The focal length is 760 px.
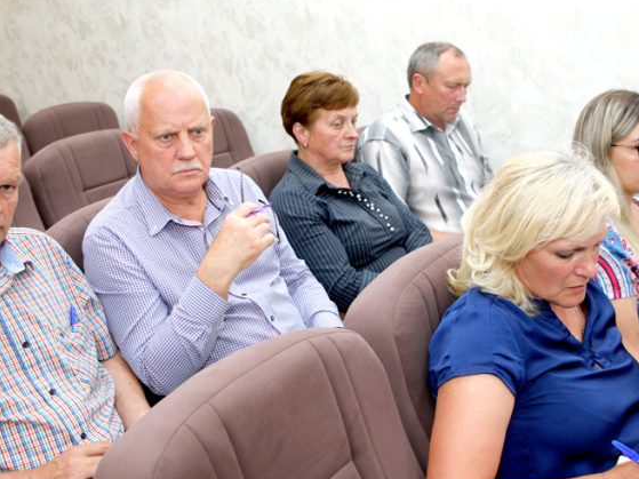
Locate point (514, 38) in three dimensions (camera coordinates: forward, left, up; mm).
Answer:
(3156, -823, 844)

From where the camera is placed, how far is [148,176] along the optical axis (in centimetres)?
184

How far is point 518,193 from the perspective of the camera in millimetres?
1343

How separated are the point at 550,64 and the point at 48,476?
2.53 metres

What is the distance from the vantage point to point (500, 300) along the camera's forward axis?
4.42ft

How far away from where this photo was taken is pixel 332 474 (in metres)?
1.14

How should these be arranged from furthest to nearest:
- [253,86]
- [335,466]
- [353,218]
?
[253,86]
[353,218]
[335,466]

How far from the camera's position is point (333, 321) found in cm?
204

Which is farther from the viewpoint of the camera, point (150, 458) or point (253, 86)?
point (253, 86)

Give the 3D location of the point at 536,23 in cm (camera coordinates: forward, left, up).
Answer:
(310, -90, 89)

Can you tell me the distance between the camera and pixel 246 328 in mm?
1862

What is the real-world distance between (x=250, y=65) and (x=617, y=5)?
1.85 meters

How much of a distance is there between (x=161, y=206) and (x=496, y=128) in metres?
1.92

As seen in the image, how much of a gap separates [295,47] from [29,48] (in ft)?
7.00

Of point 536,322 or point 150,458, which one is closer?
point 150,458

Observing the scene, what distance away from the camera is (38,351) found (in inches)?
59.7

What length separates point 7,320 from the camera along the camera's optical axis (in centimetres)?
149

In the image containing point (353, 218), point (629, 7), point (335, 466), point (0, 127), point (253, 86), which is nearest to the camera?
point (335, 466)

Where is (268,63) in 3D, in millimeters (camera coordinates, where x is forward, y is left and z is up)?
(3906, 257, 896)

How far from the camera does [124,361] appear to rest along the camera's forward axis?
1.72 meters

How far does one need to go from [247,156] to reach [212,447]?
3068 mm

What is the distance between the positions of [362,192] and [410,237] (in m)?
0.23

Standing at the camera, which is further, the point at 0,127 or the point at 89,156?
the point at 89,156
